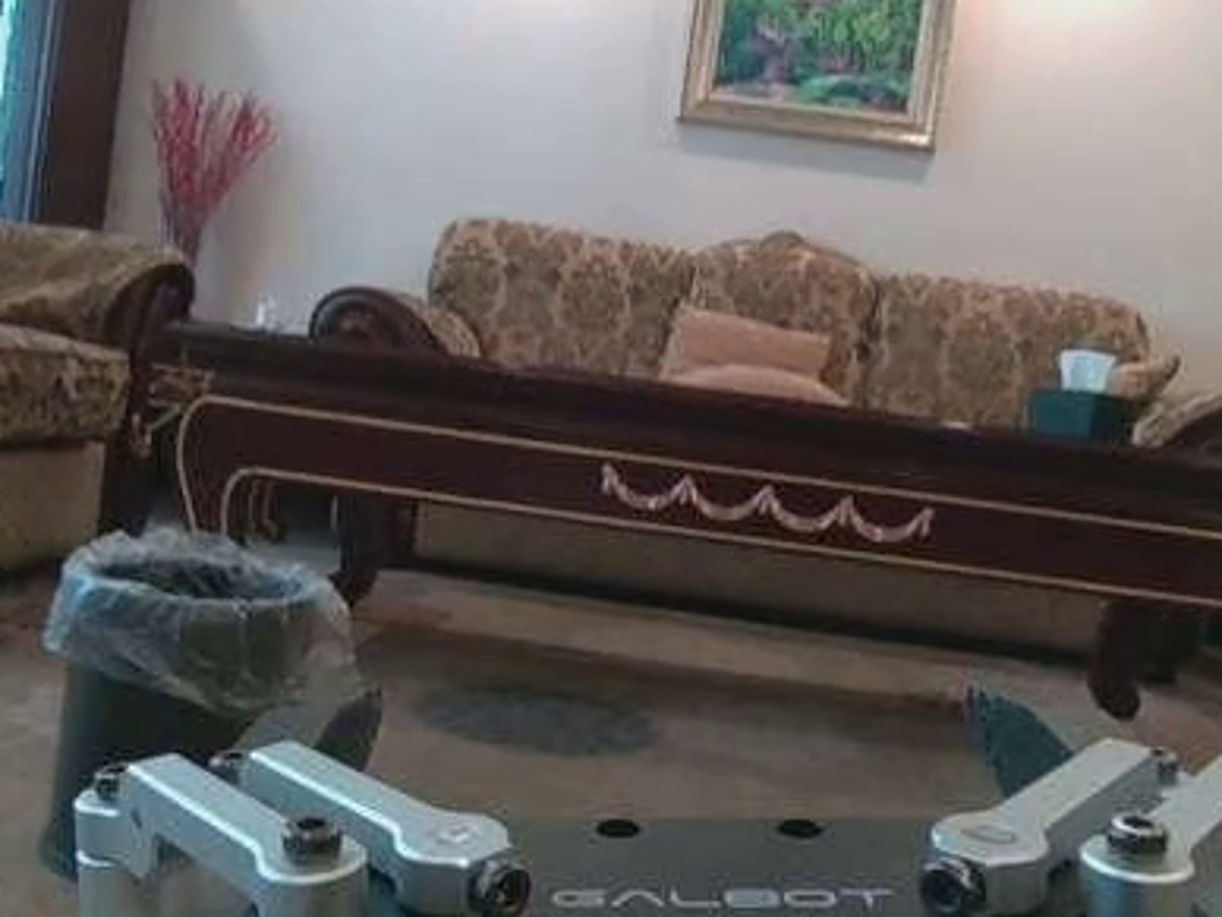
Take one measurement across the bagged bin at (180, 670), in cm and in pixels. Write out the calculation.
Real size: about 27.8 cm
Edges: (61, 715), (345, 610)
Apparent size = sqrt((345 - 61)^2 + (715 - 610)^2) = 303 px
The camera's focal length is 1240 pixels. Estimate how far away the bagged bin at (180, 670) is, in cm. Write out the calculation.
Depth = focal length * real size / apparent size = 1240 * 27.8 / 303 = 113.8 cm
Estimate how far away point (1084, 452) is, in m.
1.631
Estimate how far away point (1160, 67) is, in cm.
372.9
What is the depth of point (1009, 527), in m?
1.676
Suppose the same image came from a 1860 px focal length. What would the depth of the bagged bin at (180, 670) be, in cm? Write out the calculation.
Depth = focal length * real size / apparent size = 1860 * 27.8 / 303 = 170.7 cm
